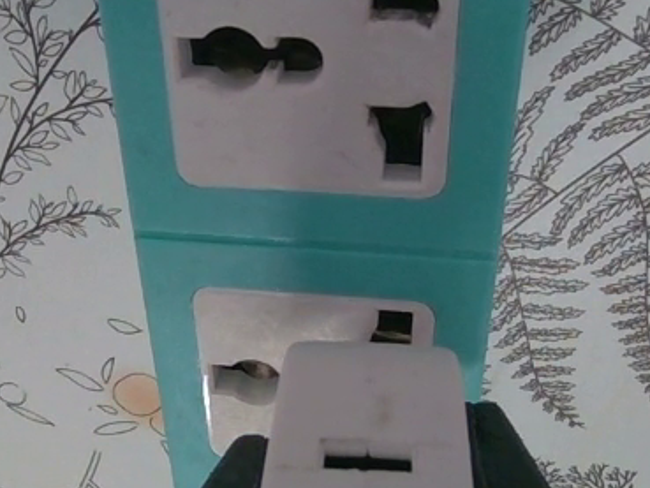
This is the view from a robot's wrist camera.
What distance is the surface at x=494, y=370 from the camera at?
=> Approx. 146 mm
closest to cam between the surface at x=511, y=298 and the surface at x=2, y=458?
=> The surface at x=511, y=298
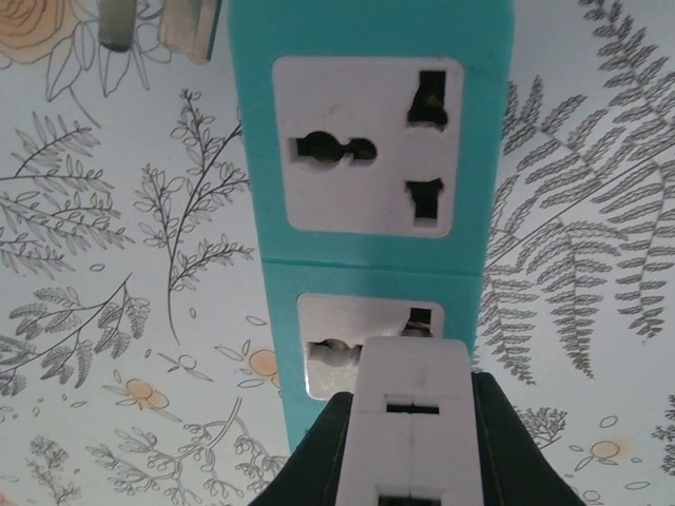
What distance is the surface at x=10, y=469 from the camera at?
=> Approx. 230 mm
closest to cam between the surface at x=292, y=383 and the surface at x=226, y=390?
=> The surface at x=292, y=383
